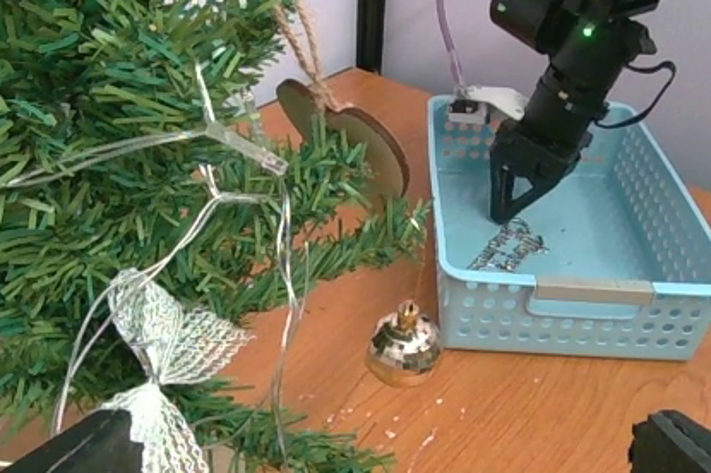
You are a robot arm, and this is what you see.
If the camera had to dodge the basket at column 636, row 290, which way should it dodge, left or right? Answer: left
Pulling the basket at column 636, row 290 toward the side edge of the photo it's closest to: left or right? Answer: right
